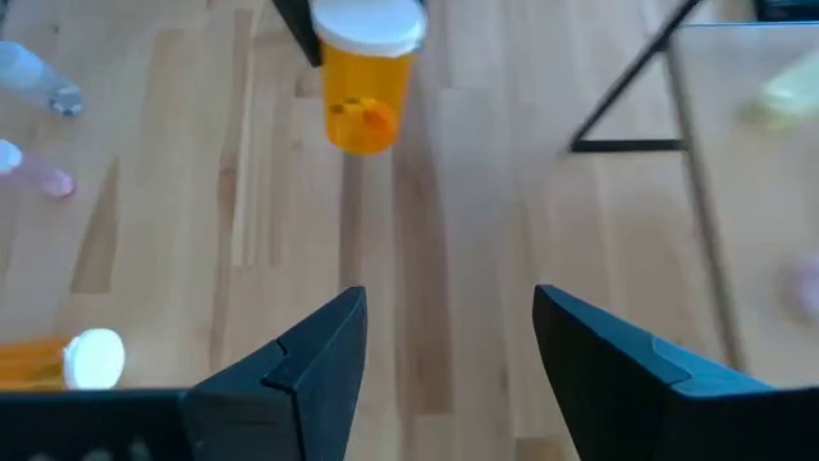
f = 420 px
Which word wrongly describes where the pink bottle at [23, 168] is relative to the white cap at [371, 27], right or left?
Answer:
right
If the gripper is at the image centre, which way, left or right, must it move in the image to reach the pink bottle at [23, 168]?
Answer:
left
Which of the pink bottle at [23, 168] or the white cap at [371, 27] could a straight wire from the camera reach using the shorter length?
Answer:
the white cap
